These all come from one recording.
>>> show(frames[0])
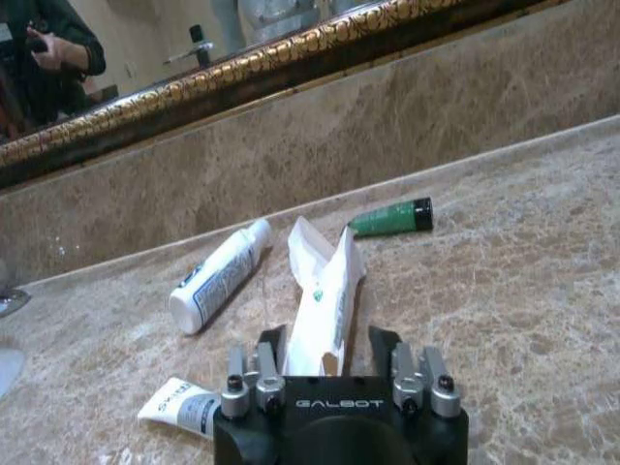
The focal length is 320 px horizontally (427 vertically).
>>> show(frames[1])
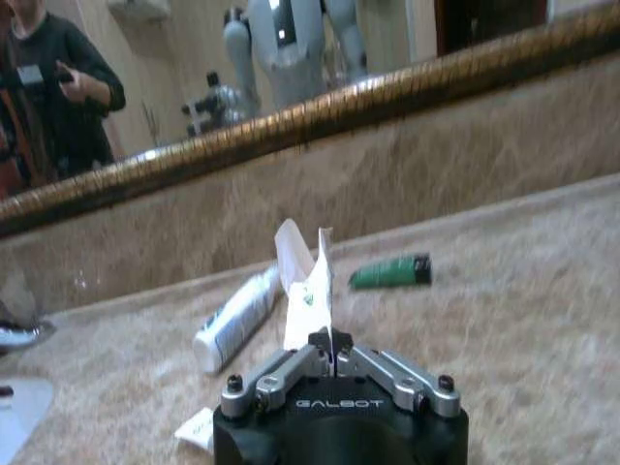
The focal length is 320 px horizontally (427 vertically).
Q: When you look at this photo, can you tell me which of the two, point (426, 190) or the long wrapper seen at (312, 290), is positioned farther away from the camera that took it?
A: Point (426, 190).
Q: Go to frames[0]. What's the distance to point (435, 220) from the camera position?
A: 34.9 cm.
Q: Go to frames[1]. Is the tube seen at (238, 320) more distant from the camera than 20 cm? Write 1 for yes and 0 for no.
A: 1
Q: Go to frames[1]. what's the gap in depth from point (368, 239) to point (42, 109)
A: 83.2 cm.
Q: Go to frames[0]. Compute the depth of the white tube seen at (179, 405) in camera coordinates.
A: 22.0 cm.
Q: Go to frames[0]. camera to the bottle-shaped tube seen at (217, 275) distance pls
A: 32.1 cm.
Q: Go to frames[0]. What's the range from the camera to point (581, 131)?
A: 41.2 cm.
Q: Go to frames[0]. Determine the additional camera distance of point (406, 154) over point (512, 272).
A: 19.3 cm.
